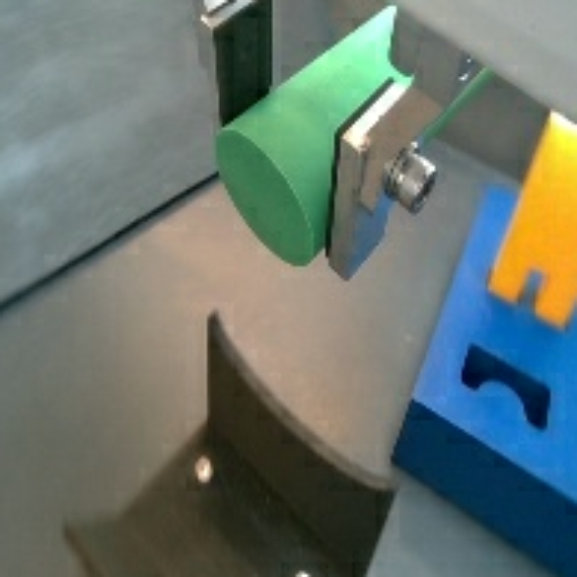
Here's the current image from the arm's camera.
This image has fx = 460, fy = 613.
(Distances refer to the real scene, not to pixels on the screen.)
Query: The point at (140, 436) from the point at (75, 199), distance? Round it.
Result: about 0.18 m
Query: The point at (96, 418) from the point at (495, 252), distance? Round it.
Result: about 0.31 m
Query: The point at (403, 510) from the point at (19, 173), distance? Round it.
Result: about 0.34 m
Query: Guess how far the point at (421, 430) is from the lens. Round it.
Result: about 0.28 m
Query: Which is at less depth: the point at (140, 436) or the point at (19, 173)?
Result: the point at (140, 436)
